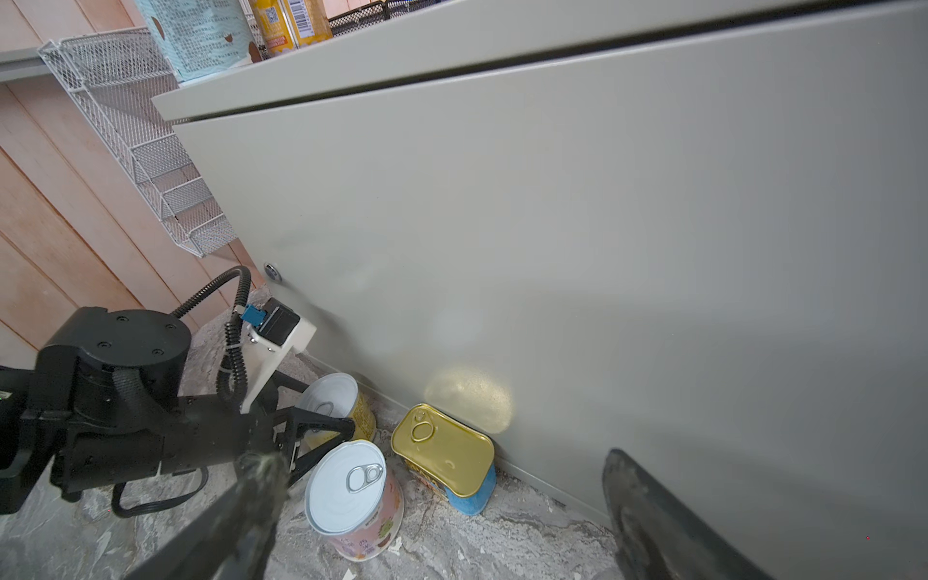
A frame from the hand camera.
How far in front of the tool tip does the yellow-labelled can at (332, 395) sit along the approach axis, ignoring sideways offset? 215 mm
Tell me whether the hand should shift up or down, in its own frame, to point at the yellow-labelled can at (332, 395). down
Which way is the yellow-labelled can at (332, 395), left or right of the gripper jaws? left
